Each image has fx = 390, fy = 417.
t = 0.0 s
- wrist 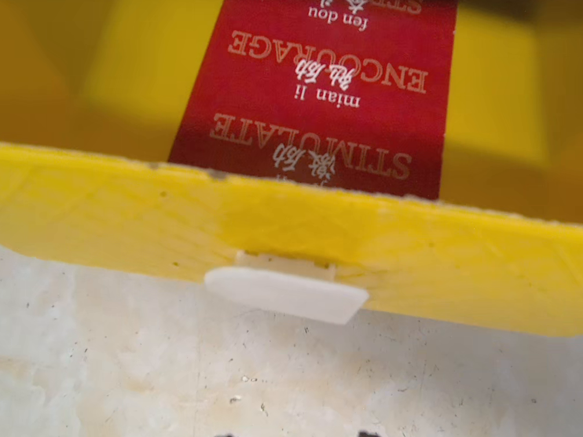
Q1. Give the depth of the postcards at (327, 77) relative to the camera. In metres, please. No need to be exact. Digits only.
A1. 0.14

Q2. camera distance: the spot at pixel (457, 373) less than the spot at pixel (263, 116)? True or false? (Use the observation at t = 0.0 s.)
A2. False

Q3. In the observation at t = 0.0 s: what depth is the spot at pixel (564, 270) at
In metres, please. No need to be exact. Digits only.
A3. 0.08

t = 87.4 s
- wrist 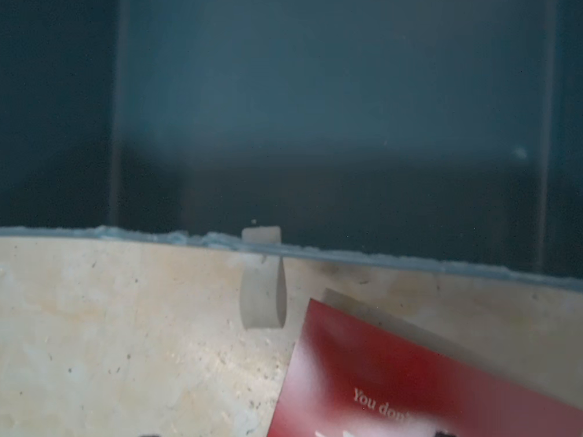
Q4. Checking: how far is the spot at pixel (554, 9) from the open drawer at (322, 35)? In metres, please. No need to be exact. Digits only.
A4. 0.08

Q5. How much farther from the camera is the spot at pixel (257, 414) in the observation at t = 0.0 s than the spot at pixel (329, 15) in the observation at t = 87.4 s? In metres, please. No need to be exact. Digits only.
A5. 0.10

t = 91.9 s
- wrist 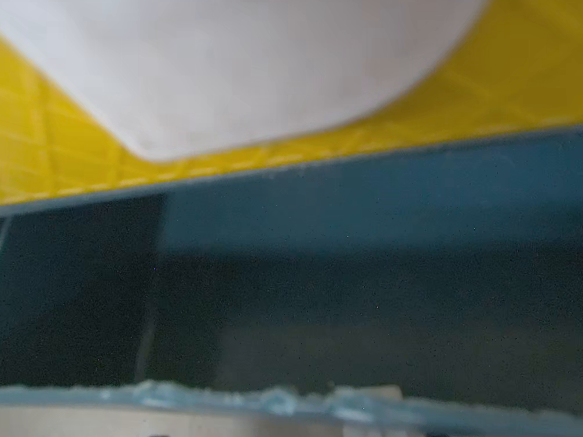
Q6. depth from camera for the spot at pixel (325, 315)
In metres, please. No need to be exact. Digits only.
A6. 0.13

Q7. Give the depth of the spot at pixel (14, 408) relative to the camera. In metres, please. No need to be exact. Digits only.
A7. 0.16

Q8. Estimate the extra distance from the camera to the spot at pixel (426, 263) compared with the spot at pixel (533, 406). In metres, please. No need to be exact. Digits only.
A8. 0.02

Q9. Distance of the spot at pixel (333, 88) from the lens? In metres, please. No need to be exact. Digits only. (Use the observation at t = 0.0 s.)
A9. 0.14

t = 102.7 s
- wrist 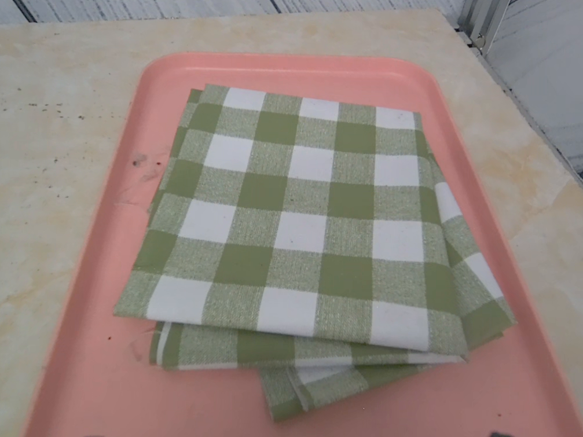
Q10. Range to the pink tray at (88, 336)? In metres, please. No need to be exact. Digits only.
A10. 0.18

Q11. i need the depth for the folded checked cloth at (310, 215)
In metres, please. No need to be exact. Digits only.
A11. 0.20

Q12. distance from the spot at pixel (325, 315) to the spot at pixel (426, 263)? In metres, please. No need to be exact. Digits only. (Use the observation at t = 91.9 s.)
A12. 0.04

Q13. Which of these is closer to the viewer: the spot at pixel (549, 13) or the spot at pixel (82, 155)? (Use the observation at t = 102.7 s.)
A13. spot at pixel (82, 155)

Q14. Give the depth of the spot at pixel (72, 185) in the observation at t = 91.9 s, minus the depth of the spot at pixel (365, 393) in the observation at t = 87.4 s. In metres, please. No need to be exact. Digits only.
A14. -0.07

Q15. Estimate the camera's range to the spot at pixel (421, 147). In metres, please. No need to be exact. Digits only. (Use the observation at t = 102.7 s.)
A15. 0.23

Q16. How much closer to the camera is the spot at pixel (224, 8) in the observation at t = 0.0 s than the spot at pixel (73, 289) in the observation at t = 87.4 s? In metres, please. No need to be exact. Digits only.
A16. 0.03

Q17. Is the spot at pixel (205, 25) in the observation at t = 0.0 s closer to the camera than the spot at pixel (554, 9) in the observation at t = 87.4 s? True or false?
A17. False

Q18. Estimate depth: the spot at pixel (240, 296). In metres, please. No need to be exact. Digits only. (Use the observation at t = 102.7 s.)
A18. 0.17

